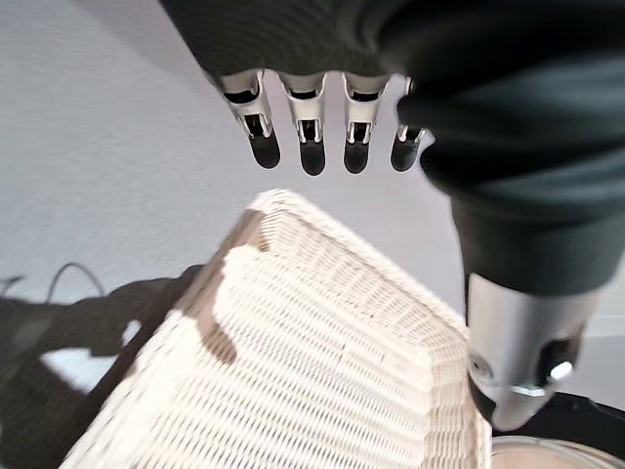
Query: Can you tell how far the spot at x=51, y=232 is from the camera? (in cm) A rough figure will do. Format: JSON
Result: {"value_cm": 31}
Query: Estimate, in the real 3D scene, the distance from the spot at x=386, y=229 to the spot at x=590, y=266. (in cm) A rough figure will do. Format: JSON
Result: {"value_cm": 44}
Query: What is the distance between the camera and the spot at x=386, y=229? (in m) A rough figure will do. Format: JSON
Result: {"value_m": 0.51}
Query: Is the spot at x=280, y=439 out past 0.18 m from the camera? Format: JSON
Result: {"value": true}
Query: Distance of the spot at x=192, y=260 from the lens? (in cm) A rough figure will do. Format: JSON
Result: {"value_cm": 36}
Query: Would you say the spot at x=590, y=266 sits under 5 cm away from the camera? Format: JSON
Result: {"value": false}
